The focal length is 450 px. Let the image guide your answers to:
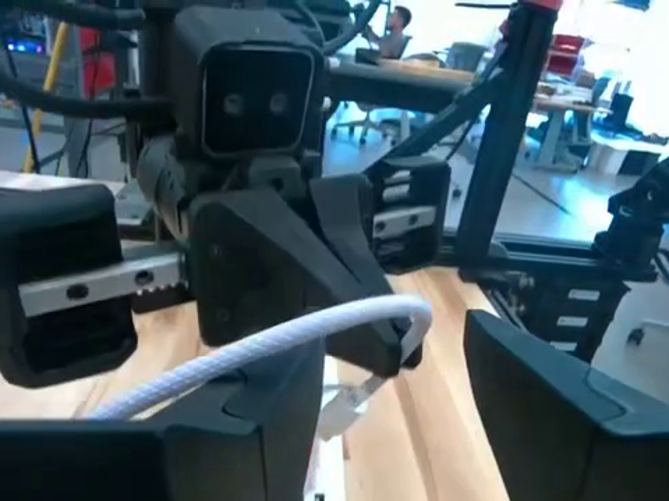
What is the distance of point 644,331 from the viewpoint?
5.926 feet

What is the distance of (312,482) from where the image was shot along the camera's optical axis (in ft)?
0.909

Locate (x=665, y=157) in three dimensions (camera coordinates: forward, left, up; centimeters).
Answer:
(53.7, -41.3, 11.6)

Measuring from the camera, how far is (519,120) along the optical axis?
1.537 ft

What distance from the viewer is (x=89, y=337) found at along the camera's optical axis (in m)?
0.161

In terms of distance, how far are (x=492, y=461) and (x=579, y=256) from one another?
39.7 centimetres

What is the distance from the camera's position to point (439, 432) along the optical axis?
1.090ft

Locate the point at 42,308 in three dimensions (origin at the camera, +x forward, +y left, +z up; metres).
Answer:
(0.150, 0.095, -0.019)

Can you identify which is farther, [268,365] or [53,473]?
[268,365]

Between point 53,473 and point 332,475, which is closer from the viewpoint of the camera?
point 53,473

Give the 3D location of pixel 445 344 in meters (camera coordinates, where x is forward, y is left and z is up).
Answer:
(0.441, -0.110, -0.093)

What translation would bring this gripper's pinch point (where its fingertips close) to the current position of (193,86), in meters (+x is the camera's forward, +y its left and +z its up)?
(0.048, 0.064, 0.076)

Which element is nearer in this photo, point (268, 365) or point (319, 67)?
point (268, 365)

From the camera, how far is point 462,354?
1.407 ft

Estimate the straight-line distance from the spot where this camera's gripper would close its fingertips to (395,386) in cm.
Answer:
28.4

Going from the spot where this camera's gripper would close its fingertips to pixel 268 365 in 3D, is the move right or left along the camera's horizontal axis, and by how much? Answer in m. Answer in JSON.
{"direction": "left", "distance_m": 0.027}

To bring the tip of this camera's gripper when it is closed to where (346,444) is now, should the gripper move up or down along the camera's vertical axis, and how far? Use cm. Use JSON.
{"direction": "down", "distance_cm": 11.6}

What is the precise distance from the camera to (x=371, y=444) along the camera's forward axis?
0.315 metres

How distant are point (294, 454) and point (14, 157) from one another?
3207mm

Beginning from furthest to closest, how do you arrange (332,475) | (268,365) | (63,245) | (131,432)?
(332,475) > (63,245) > (268,365) > (131,432)

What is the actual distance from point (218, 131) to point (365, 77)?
0.561m

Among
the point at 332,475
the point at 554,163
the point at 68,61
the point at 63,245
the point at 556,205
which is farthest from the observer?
the point at 554,163

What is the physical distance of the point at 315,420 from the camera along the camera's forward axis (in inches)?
3.58

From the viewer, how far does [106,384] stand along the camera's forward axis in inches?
13.41

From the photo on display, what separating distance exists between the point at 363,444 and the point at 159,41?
0.272 metres

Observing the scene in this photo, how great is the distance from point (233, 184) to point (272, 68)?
0.148ft

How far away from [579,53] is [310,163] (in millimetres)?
5378
